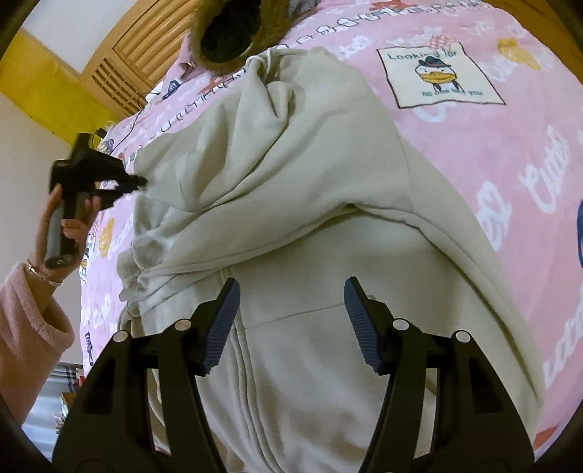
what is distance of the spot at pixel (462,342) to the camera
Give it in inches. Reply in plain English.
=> It's 2.4 inches away.
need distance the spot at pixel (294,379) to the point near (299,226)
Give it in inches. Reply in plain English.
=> roughly 5.8 inches
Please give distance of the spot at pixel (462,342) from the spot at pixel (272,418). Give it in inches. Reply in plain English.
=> Close to 7.8 inches.
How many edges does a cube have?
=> A cube has twelve edges.
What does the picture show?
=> It shows a grey-beige cloth item spread on a pink patterned cover, with black grippers nearby and a hand holding one of them.
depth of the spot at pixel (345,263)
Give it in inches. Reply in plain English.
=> The spot at pixel (345,263) sits about 8.1 inches away.
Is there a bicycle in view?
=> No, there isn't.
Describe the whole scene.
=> A crumpled grey-beige piece of fabric or clothing lies across a pink patterned bedspread. Black gripper fingers reach in from the bottom, and on the left a hand holds another black gripper device that touches the fabric. A slatted wooden panel and part of a yellow surface are visible in the upper left.
